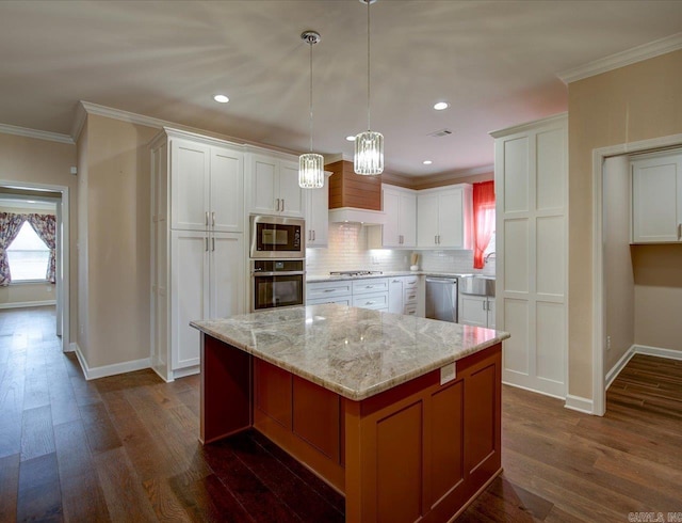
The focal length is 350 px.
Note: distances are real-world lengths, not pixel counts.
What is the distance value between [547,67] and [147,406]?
4.24m

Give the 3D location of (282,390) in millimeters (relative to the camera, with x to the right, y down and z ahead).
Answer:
(-376, 830, 2273)

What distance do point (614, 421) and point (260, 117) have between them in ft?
13.8

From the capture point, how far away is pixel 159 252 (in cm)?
369

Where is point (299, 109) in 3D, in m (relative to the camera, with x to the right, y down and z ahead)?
(-0.42, -1.55, 3.59)

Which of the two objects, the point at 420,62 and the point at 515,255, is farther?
the point at 515,255

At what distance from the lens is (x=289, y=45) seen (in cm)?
248

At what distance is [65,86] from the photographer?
3.10 m

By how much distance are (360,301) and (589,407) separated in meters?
2.95

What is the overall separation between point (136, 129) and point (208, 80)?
1.36 meters

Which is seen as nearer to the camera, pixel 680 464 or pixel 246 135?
pixel 680 464

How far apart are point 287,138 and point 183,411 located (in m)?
3.31

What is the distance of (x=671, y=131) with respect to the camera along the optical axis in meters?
2.41

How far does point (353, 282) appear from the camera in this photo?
16.5ft

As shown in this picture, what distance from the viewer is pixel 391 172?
20.5ft

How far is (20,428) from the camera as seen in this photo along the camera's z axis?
8.40ft

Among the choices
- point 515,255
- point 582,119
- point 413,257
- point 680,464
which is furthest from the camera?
point 413,257

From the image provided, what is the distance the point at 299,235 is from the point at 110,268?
2.07 meters

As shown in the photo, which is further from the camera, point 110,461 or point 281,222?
point 281,222

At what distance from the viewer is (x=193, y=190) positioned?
11.8ft

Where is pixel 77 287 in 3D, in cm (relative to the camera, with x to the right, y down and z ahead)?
(-335, 33, 447)

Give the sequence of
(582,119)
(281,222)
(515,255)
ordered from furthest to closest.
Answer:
1. (281,222)
2. (515,255)
3. (582,119)

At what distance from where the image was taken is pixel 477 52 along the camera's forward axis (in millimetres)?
2549
